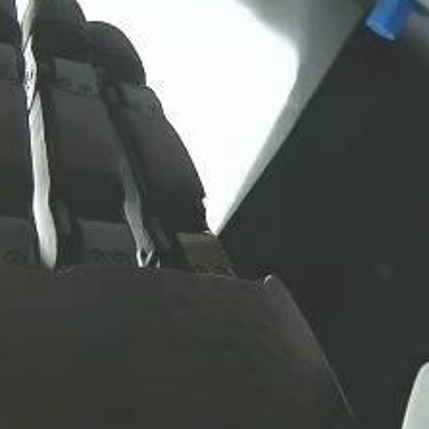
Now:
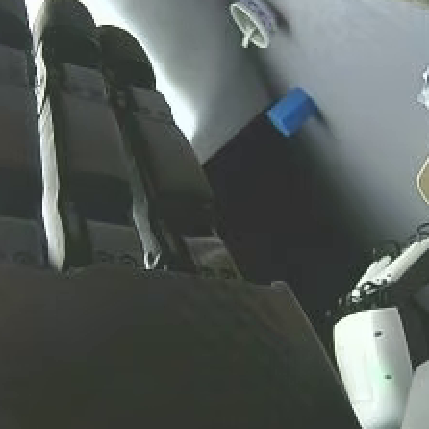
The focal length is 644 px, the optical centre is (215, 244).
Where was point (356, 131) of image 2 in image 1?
out of view
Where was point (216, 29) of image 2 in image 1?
out of view
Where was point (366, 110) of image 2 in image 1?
out of view
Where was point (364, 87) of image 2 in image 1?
out of view
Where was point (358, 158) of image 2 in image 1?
out of view
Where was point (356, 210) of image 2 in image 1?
out of view
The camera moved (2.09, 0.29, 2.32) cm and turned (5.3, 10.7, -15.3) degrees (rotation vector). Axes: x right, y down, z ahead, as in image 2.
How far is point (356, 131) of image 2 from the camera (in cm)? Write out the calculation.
Same point in image 1: out of view, so can't triangulate
Depth by eye ≈ 56.0 cm
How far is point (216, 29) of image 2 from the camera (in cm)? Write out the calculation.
Same point in image 1: out of view, so can't triangulate
Depth by eye ≈ 59.8 cm
